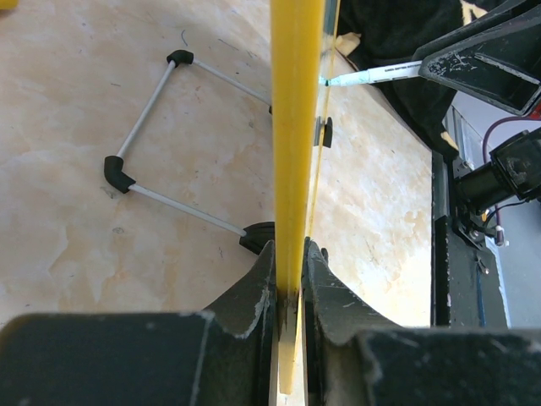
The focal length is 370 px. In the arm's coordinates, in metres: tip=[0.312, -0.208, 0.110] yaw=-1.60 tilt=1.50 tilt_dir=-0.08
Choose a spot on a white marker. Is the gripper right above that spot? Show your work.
White marker: pixel (401, 71)
Where the gripper would land: (195, 318)
Offset right in the picture ≈ 0.077 m
Offset up in the picture ≈ 0.149 m
Picture right, in the arm's axes = (cos(yaw), sin(yaw)) = (cos(-1.60), sin(-1.60)) = (-0.029, -1.000)
Picture up, in the arm's axes = (-sin(yaw), cos(yaw)) = (1.000, -0.029)
Move = offset right * picture right + offset up * picture up = 0.077 * (-0.029, -1.000) + 0.149 * (1.000, -0.029) = (0.147, -0.081) m
Target = tip + move = (0.312, -0.208) + (0.147, -0.081) = (0.459, -0.289) m
Length of the move = sqrt(0.147^2 + (-0.081)^2) = 0.168 m
Lined up (within 0.02 m)? 0.168 >= 0.02, so no
